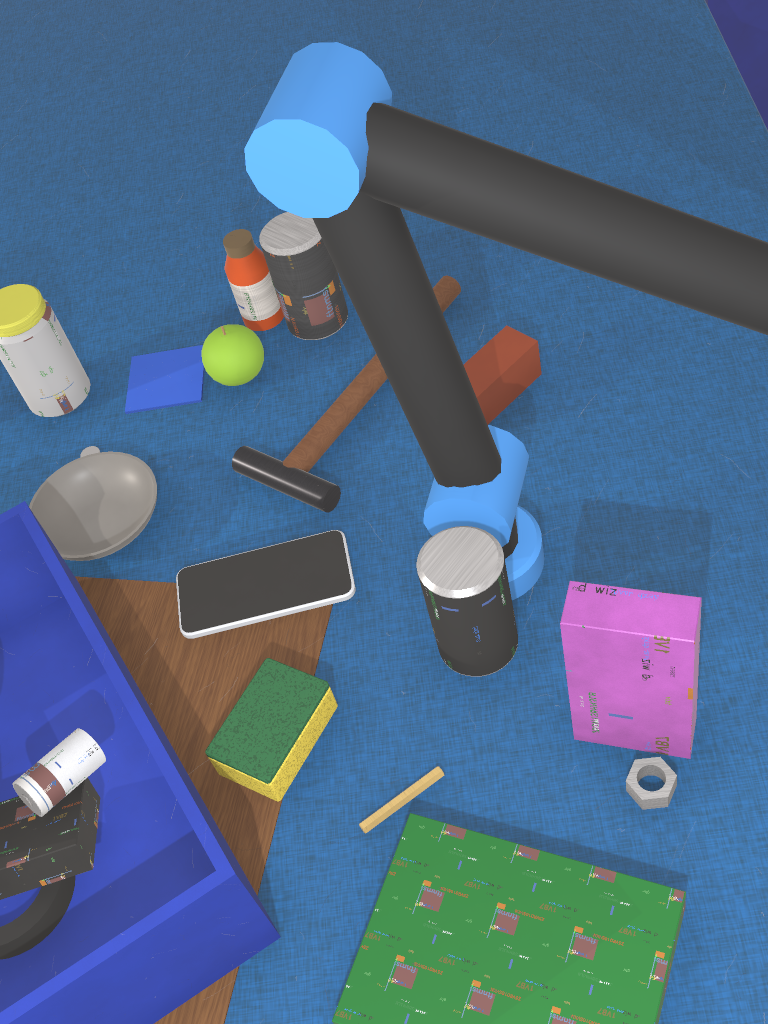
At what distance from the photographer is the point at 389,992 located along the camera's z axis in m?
0.805

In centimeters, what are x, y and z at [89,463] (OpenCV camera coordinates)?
(-28.6, -4.7, 117.2)

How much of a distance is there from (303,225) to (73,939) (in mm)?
680

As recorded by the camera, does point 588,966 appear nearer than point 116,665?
Yes

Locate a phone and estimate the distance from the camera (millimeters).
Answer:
[264,584], 1061 millimeters

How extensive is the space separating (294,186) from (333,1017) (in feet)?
1.757

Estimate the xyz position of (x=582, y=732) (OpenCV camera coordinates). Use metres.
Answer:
(0.150, 0.167, 0.914)

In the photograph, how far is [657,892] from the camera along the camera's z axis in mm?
814

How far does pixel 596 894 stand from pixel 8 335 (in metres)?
0.748

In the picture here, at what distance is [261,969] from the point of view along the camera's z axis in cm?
86.2

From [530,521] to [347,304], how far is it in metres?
0.386

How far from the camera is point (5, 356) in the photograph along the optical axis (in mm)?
1187

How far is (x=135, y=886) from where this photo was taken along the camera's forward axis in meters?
0.913

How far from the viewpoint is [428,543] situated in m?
0.915

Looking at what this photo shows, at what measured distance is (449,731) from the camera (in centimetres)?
95.1

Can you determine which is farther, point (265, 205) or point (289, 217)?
point (265, 205)

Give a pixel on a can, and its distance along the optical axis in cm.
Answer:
(303, 277), 118.9 cm

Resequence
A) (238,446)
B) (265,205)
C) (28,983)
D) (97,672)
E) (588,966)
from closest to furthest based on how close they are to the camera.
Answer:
(588,966) < (28,983) < (97,672) < (238,446) < (265,205)

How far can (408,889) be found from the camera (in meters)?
0.846
